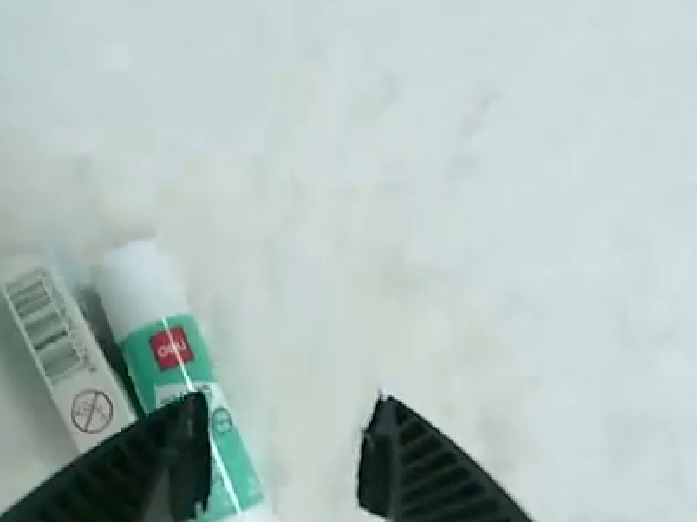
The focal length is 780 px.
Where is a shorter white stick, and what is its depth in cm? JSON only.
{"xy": [58, 351], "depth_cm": 18.9}
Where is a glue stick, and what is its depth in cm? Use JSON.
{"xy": [175, 349], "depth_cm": 18.6}
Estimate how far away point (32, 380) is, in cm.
20.3
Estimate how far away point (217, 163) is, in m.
0.216
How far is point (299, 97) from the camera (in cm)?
21.9
